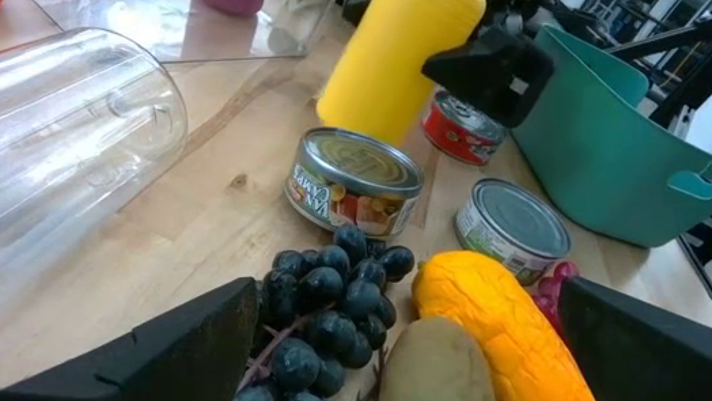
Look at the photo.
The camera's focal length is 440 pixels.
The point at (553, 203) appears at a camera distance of 18 inches.
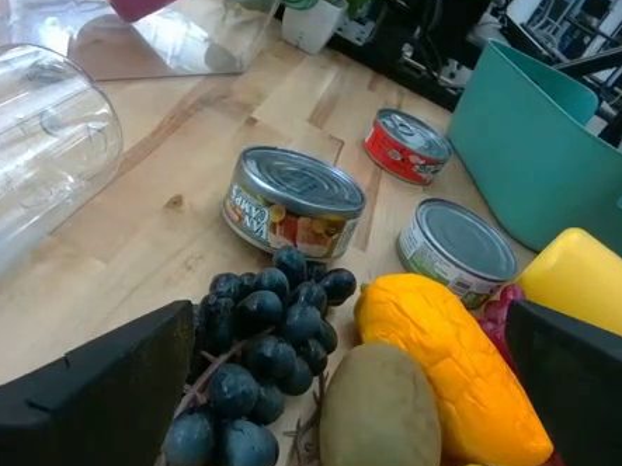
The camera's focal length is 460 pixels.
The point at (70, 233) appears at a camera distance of 9 inches.
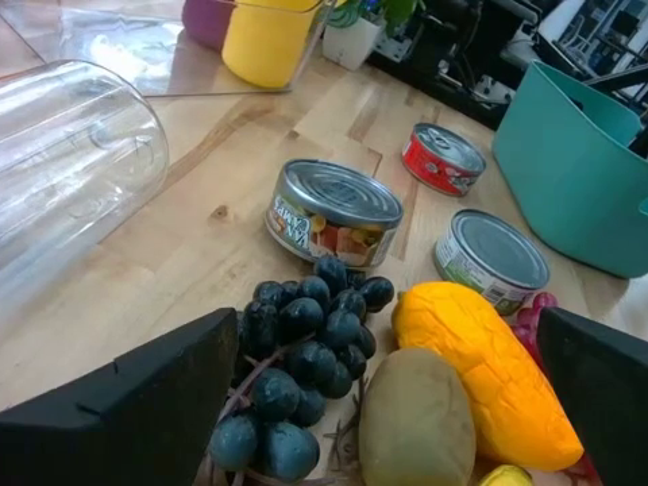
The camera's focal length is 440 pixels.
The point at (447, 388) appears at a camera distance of 7 inches.
